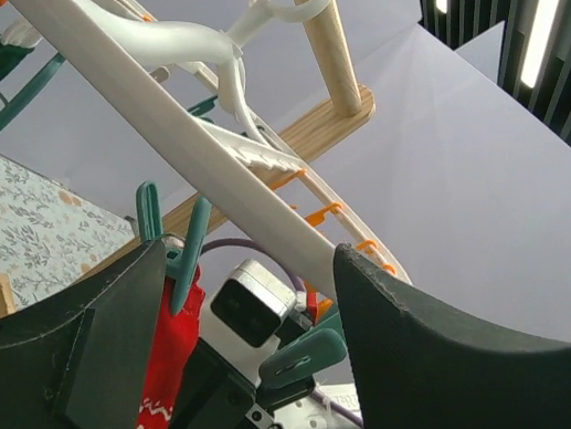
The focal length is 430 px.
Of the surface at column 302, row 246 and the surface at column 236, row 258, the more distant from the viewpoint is the surface at column 236, row 258.
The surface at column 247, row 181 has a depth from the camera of 15.4 centimeters.
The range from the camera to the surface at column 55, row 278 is 75.9 centimeters.
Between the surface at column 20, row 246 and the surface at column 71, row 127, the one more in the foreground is the surface at column 20, row 246.
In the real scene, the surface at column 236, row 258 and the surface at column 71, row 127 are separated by 49.2 centimeters, point to point.
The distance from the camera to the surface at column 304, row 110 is 120.8 centimeters.
